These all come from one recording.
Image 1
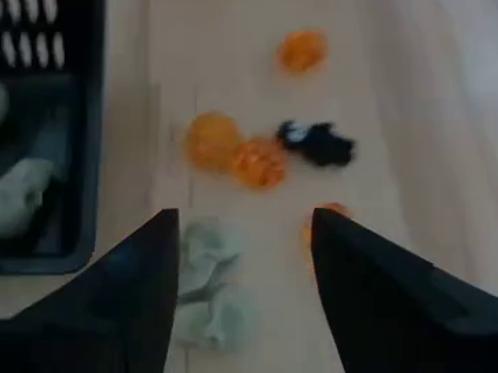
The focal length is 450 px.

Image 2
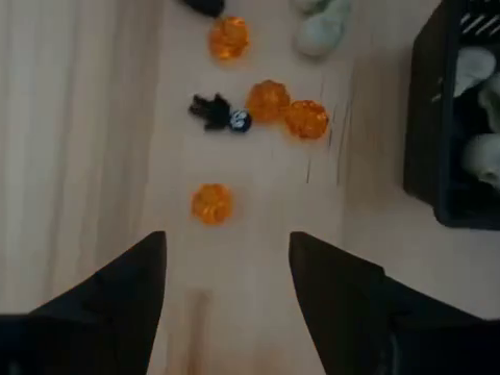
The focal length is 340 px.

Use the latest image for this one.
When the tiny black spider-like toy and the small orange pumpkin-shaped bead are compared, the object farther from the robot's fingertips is the tiny black spider-like toy.
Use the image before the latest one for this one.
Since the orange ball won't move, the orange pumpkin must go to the left in the image to meet it.
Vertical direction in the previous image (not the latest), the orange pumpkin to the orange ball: down.
